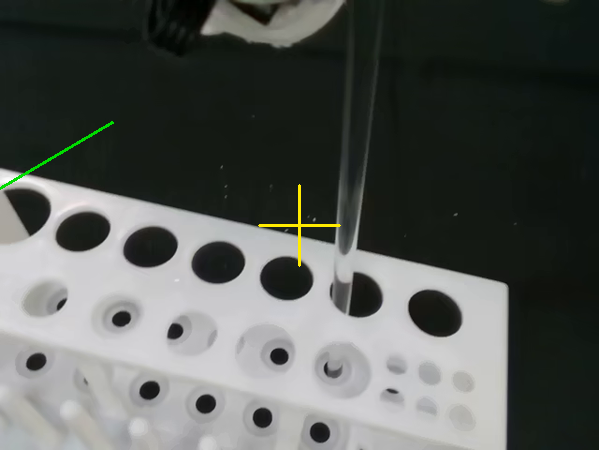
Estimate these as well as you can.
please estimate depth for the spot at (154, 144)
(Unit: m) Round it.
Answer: 0.38 m.
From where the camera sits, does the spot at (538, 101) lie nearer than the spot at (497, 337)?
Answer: Nope.
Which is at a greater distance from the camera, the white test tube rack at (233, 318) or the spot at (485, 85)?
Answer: The spot at (485, 85).
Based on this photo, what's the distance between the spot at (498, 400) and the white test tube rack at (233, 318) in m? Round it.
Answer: 0.10 m.
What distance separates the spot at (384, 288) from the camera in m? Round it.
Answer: 0.23 m.
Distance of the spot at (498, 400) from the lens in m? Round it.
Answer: 0.20 m.
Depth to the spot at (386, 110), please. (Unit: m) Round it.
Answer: 0.41 m.
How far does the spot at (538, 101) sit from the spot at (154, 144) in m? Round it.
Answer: 0.28 m.
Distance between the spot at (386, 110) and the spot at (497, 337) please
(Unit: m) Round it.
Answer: 0.23 m.
